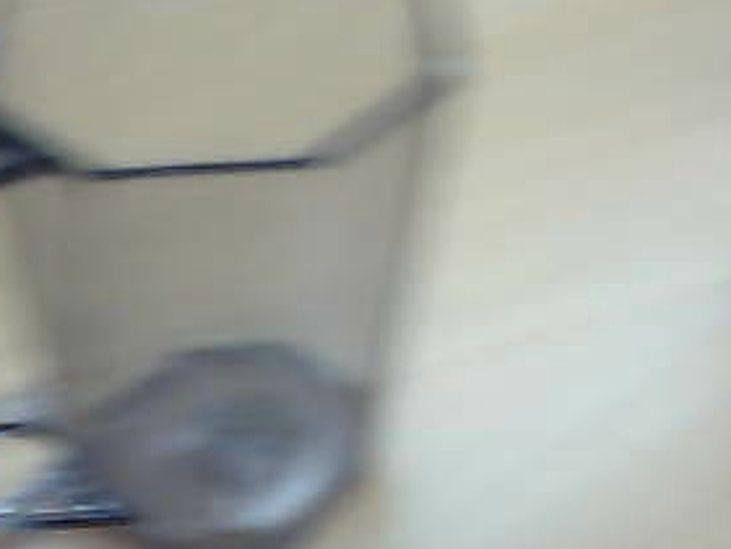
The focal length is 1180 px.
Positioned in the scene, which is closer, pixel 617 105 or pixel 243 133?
pixel 243 133

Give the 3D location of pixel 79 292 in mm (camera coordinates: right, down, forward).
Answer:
(-44, 3, 181)

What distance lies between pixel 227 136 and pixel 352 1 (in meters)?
0.039

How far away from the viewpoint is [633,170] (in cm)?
33.0

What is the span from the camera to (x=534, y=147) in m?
0.338

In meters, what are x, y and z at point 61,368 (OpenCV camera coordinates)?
(-0.051, 0.016, 0.200)

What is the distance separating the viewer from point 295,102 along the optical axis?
22.3cm

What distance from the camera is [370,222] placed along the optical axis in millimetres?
180

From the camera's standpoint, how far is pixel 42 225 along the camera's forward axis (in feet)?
0.564

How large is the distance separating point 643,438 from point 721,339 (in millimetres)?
39

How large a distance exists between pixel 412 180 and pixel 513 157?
0.155m

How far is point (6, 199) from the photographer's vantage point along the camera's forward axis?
0.172 metres

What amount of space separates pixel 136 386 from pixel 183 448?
18 mm

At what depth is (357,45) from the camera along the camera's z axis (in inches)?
8.29

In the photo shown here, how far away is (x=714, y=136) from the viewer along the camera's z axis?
1.124ft

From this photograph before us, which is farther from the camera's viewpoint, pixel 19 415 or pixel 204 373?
pixel 19 415

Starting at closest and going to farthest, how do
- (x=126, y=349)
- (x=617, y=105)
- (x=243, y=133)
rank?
(x=126, y=349)
(x=243, y=133)
(x=617, y=105)

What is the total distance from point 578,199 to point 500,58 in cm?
7.3

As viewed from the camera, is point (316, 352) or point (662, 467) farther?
point (662, 467)

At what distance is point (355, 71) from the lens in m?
0.213

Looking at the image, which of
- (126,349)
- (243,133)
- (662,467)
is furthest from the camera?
(662,467)

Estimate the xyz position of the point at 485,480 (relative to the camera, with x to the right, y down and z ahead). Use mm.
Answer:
(25, 43, 251)

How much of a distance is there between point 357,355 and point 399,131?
5.0 centimetres
